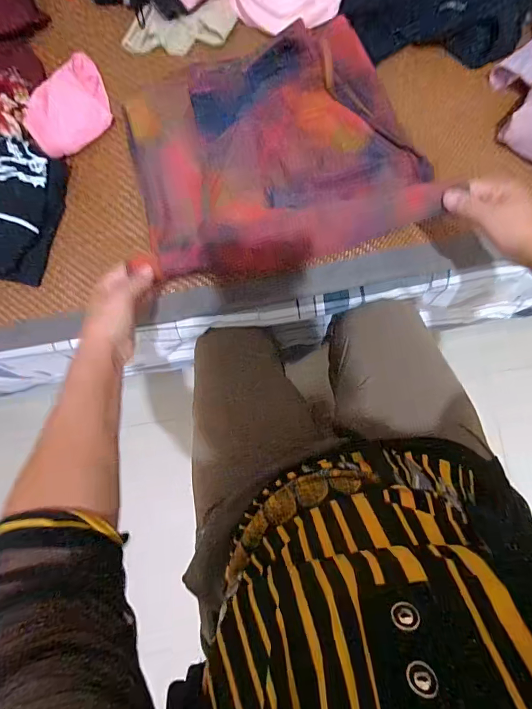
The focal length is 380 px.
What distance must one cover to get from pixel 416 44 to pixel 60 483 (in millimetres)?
732

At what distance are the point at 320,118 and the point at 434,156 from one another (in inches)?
6.68

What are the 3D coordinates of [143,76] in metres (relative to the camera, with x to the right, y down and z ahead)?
(-0.190, -0.433, 0.596)

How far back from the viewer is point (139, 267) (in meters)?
0.43

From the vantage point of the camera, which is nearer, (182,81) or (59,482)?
(59,482)

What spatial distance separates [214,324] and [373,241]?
0.26m

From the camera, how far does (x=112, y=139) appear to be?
594 mm

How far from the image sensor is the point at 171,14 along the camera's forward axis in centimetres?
59.8

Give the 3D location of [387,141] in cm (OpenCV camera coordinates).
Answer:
(17.3, -30.4, 54.6)

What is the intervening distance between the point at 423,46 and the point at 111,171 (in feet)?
1.65

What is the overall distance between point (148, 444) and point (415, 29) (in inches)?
39.79

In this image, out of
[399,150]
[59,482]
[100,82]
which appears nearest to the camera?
[59,482]

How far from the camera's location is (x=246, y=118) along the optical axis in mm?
559

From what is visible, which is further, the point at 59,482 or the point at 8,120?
the point at 8,120

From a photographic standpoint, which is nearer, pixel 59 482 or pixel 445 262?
pixel 59 482

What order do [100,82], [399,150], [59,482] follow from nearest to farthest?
[59,482] → [399,150] → [100,82]

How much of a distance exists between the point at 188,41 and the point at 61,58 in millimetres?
215

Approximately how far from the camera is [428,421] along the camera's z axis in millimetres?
488

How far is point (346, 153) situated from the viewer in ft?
1.76

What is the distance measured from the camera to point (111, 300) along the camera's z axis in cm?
40.4

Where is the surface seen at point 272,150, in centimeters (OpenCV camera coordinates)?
(1.0, -29.5, 55.4)

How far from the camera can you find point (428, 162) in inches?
21.00

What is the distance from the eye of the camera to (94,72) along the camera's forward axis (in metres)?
0.61
